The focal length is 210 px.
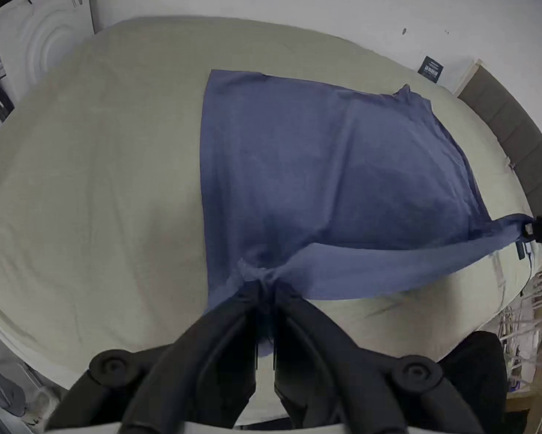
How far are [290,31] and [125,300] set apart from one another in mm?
971

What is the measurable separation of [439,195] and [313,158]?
0.265m

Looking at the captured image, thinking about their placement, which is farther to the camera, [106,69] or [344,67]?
[344,67]

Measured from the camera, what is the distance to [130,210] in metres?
0.203

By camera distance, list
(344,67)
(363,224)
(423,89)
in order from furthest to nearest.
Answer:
(423,89), (344,67), (363,224)

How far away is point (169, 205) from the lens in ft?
0.707

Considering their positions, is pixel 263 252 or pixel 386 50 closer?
pixel 263 252

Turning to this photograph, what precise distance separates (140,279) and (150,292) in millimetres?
17

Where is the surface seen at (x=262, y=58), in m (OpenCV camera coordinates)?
(-0.020, -0.389, 0.416)

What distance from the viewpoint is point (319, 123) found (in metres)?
0.326

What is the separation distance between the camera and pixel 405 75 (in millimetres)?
676

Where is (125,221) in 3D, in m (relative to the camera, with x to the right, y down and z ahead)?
(-0.161, 0.008, 0.196)

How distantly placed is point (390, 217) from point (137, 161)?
35.2 centimetres

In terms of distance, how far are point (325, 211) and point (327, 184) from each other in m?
0.041

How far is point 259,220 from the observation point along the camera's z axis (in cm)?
23.0

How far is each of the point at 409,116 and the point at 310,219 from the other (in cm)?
42.5

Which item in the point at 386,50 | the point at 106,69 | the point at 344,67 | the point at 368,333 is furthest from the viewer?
the point at 386,50

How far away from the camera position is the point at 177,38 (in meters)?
0.428

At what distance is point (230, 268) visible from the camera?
0.201 metres

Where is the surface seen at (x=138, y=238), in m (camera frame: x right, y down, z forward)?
(-0.141, 0.026, 0.193)

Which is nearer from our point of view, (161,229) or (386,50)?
(161,229)

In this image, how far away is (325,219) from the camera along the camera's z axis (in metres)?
0.249

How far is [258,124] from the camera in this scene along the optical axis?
0.964 ft
